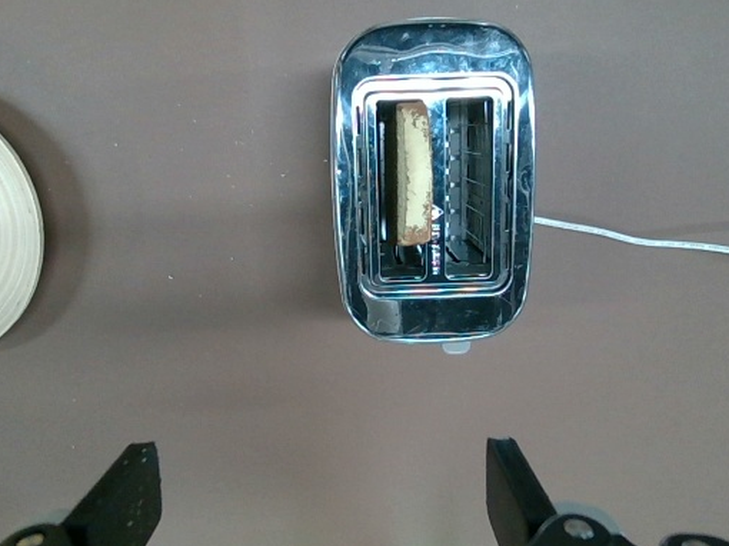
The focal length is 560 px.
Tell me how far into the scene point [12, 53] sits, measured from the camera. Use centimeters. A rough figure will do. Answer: 56
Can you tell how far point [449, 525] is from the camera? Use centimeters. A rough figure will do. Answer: 70
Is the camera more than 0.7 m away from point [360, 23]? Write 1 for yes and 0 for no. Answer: 0
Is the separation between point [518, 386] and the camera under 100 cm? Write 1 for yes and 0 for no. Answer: 1
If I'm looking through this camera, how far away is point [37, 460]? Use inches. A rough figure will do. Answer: 27
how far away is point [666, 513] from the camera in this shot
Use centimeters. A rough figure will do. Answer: 70
